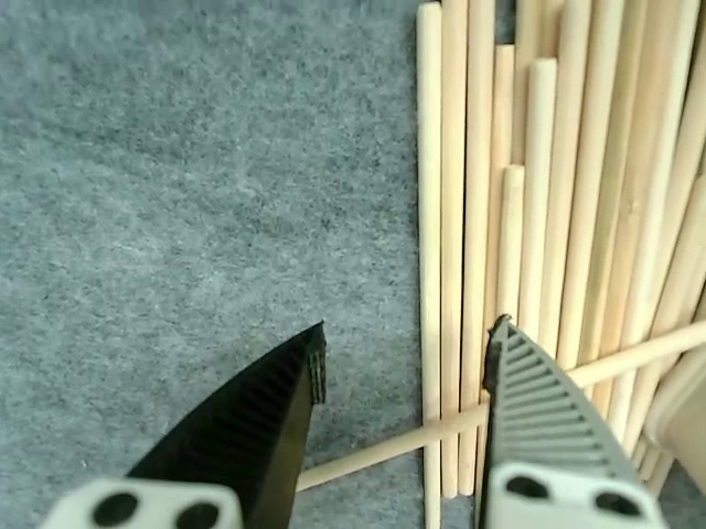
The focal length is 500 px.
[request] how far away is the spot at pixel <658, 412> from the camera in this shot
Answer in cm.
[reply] 15.0cm
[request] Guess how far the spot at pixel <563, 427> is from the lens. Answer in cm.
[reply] 8.8cm
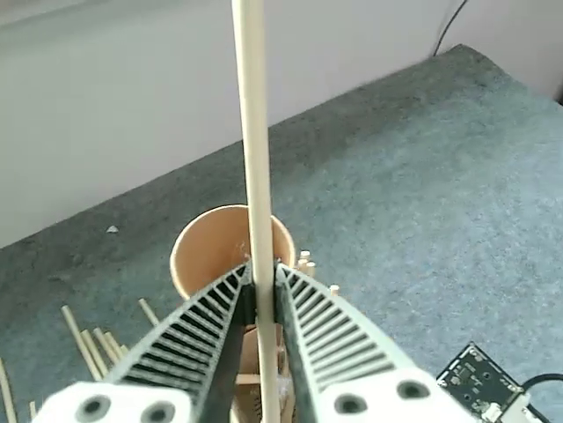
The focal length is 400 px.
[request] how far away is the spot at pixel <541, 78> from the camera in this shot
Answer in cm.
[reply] 102.9cm
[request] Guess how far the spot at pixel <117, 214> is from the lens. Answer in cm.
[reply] 48.9cm
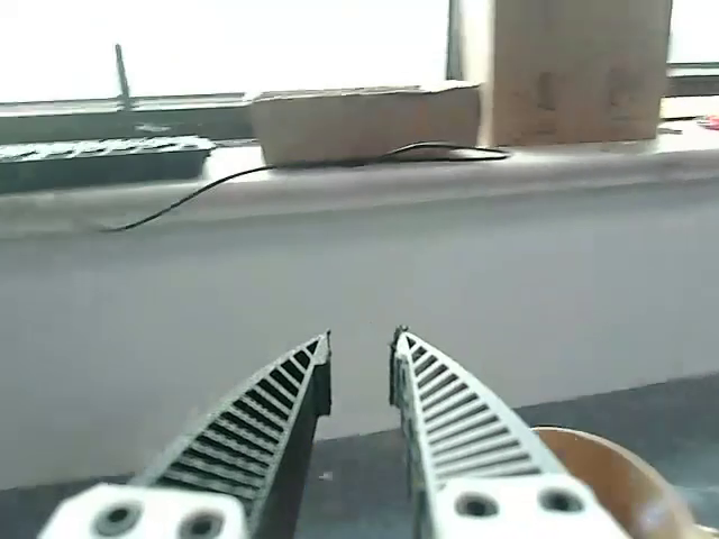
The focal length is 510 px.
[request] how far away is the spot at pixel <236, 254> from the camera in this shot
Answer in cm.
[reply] 40.8cm
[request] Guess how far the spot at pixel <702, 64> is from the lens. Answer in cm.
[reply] 74.4cm
